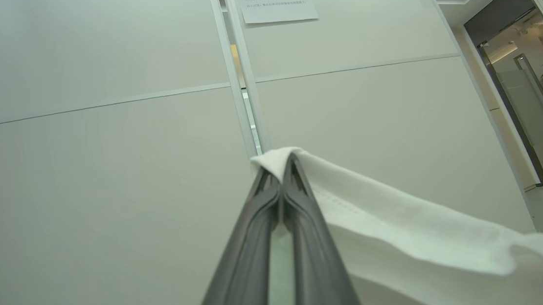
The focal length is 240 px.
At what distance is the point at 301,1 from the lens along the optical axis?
93.3cm

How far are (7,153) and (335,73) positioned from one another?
1.080 meters

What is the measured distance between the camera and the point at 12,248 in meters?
0.603

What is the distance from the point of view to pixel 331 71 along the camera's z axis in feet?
2.909

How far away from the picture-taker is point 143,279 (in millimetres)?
641

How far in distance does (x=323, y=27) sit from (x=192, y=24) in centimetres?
49.9

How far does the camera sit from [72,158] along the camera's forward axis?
689 millimetres

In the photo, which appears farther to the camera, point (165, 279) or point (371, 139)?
point (371, 139)

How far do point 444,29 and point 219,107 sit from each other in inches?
41.14

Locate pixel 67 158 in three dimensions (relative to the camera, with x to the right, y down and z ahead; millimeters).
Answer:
(-598, 18, 686)

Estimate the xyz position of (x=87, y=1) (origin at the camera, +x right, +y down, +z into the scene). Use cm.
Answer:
(-65.2, -53.8, 80.5)

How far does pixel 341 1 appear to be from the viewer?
3.181ft

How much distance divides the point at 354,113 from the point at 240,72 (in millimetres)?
434

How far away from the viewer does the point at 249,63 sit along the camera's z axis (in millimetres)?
838

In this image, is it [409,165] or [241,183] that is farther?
[409,165]

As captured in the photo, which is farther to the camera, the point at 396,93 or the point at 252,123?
the point at 396,93

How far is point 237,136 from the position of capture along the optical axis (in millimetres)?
786
